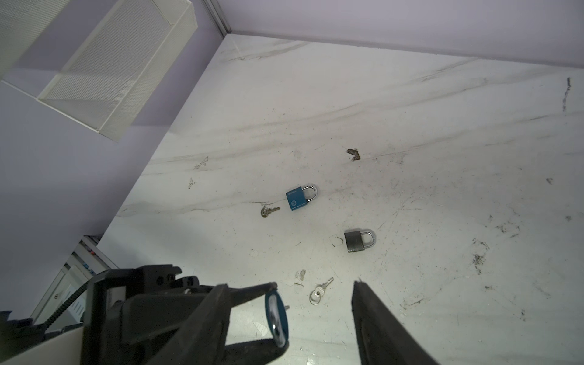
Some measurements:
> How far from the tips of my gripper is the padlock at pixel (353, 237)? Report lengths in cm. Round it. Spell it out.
thirty centimetres
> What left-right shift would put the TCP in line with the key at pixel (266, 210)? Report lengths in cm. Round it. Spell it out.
four centimetres to the left
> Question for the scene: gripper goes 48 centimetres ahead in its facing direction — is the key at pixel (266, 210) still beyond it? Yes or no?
no
